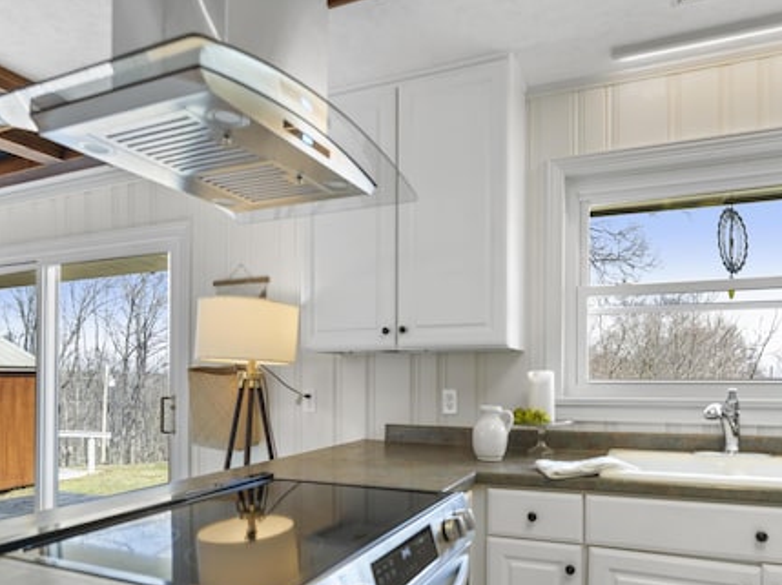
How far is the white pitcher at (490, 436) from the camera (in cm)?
197.6
